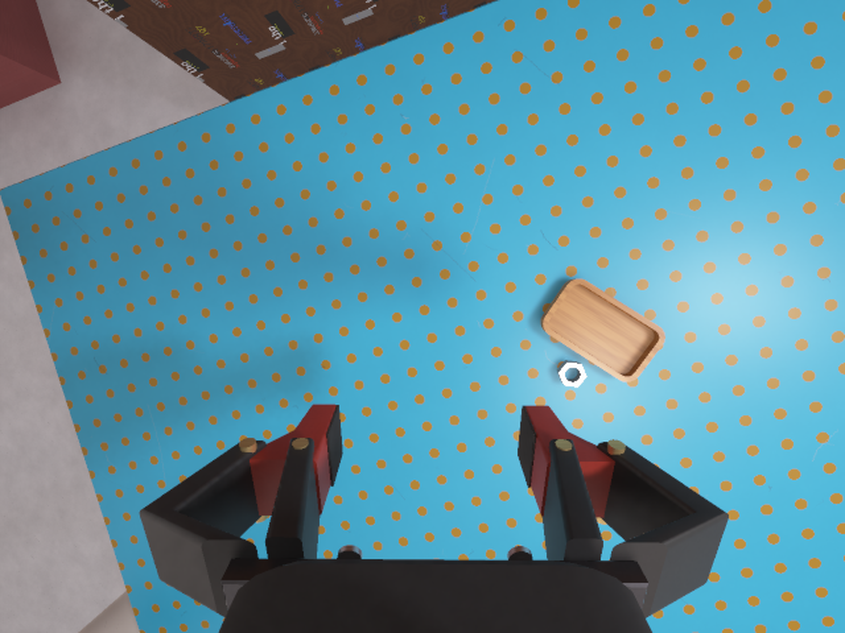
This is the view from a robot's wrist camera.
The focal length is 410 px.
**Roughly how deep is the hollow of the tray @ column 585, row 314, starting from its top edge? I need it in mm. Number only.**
8

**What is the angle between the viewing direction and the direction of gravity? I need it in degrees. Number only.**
10

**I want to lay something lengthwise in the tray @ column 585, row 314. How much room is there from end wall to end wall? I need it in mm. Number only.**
65

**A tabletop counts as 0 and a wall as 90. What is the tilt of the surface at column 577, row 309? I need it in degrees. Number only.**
0

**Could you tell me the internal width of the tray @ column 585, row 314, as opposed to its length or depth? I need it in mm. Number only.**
36

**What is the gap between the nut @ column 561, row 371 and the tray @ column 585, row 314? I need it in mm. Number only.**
5

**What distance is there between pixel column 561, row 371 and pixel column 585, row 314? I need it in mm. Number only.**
42

